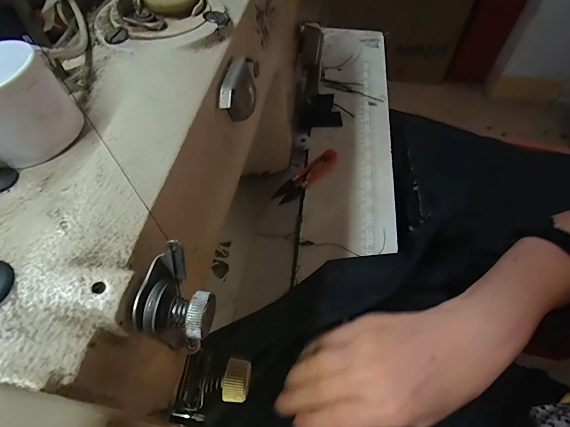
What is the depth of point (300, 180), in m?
0.426
